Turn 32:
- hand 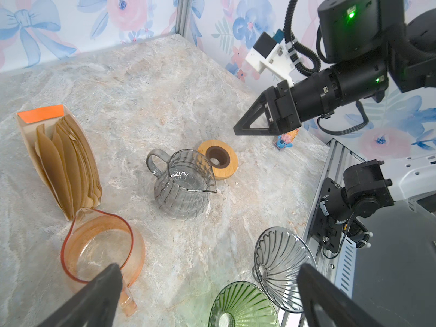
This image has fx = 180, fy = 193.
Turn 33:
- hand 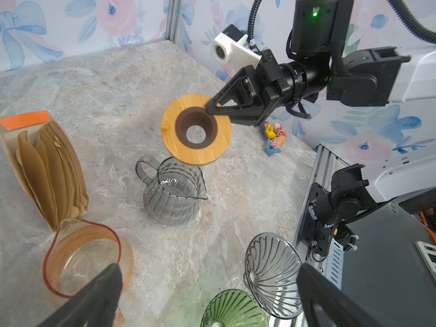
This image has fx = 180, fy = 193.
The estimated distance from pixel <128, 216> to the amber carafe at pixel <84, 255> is 8.1 cm.
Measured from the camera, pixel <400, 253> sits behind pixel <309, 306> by 44.1 cm.
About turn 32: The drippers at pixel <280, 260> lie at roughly 34.0 cm from the camera.
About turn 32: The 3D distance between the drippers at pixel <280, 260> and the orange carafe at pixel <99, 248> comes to 31.2 cm.
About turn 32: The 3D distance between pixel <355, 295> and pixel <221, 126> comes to 47.0 cm.
